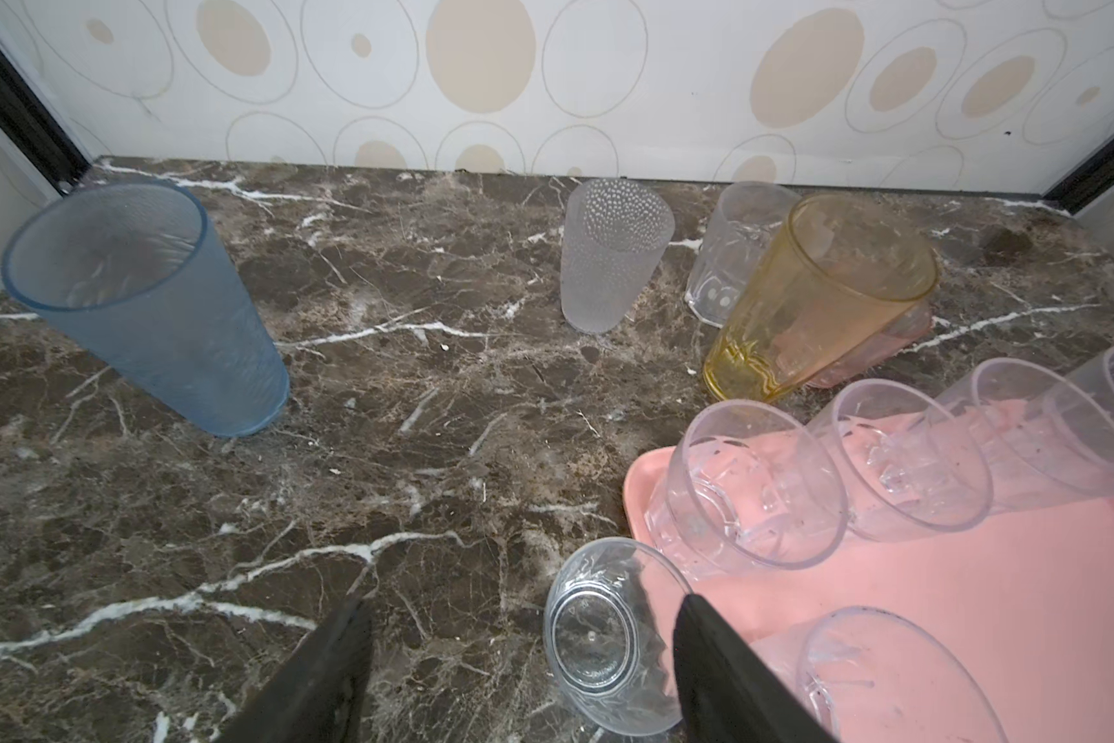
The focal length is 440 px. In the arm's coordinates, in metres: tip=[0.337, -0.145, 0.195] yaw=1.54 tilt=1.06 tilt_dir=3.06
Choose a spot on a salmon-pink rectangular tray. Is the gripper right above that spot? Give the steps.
Salmon-pink rectangular tray: at (1025, 590)
Where the gripper would land: (485, 667)
Error right in the picture ≈ 0.364 m
Error up in the picture ≈ 0.038 m
Picture right, in the arm's axes = (cos(yaw), sin(yaw)) = (cos(1.54), sin(1.54)) = (0.031, 1.000)
Picture up, in the arm's axes = (-sin(yaw), cos(yaw)) = (-1.000, 0.031)
Move = error right × picture right + error up × picture up = 0.364 × (0.031, 1.000) + 0.038 × (-1.000, 0.031) = (-0.027, 0.365) m
Target = tip + move = (0.337, -0.145) + (-0.027, 0.365) = (0.310, 0.220) m
Distance to move = √((-0.027)² + 0.365²) = 0.366 m
Lined up (within 0.02 m)? 0.366 ≥ 0.02, so no
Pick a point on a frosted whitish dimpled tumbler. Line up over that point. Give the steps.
Frosted whitish dimpled tumbler: at (617, 221)
Where the gripper would land: (485, 667)
Error right in the picture ≈ 0.089 m
Error up in the picture ≈ 0.269 m
Picture right, in the arm's axes = (cos(yaw), sin(yaw)) = (cos(1.54), sin(1.54)) = (0.031, 1.000)
Picture up, in the arm's axes = (-sin(yaw), cos(yaw)) = (-1.000, 0.031)
Move = error right × picture right + error up × picture up = 0.089 × (0.031, 1.000) + 0.269 × (-1.000, 0.031) = (-0.266, 0.097) m
Target = tip + move = (0.337, -0.145) + (-0.266, 0.097) = (0.071, -0.048) m
Distance to move = √((-0.266)² + 0.097²) = 0.283 m
Lined up before the move (within 0.02 m)? 0.283 ≥ 0.02, so no
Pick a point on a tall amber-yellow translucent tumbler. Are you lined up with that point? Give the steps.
Tall amber-yellow translucent tumbler: at (849, 267)
Where the gripper would land: (485, 667)
Error right in the picture ≈ 0.221 m
Error up in the picture ≈ 0.197 m
Picture right, in the arm's axes = (cos(yaw), sin(yaw)) = (cos(1.54), sin(1.54)) = (0.031, 1.000)
Picture up, in the arm's axes = (-sin(yaw), cos(yaw)) = (-1.000, 0.031)
Move = error right × picture right + error up × picture up = 0.221 × (0.031, 1.000) + 0.197 × (-1.000, 0.031) = (-0.190, 0.227) m
Target = tip + move = (0.337, -0.145) + (-0.190, 0.227) = (0.147, 0.082) m
Distance to move = √((-0.190)² + 0.227²) = 0.296 m
Lined up (within 0.02 m)? 0.296 ≥ 0.02, so no
